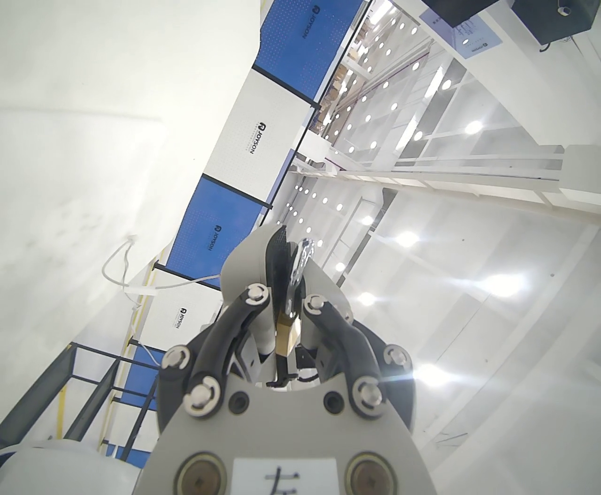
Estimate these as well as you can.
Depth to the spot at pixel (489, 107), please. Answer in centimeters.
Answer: 667.9 centimeters
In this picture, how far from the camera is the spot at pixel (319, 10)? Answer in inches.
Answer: 93.4 inches
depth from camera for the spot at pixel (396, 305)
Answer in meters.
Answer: 8.012 meters
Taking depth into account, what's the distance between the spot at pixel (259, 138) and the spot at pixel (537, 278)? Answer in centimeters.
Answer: 678.6 centimeters
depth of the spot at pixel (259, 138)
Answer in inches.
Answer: 111.9 inches
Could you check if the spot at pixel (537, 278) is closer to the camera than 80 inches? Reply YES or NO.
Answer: NO
